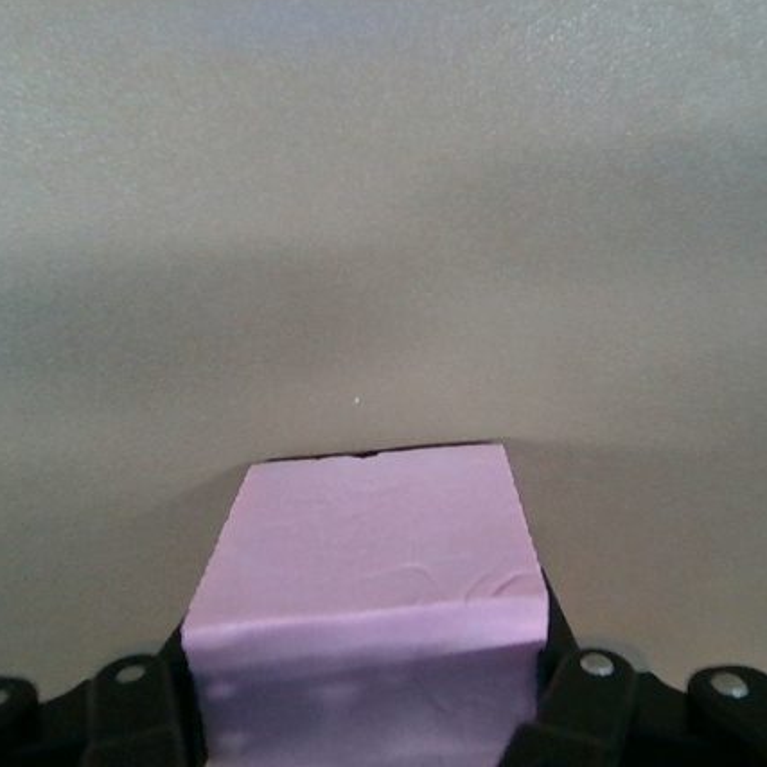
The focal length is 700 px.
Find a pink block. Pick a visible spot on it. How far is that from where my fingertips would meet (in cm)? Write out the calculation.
Where the fingertips would meet: at (382, 591), depth ≈ 16.4 cm
Pink block: at (365, 624), depth ≈ 11.0 cm
Ahead = object depth - fingertip depth = 11.0 - 16.4 = -5.4 cm
Right of the fingertips ≈ 0.1 cm
Down from the fingertips ≈ -1.5 cm
Total distance = sqrt(ahead^2 + right^2 + down^2) = sqrt((-5.4)^2 + 0.1^2 + (-1.5)^2) = 5.6 cm
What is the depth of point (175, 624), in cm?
18.3
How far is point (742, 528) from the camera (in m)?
0.19
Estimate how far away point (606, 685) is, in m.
0.11
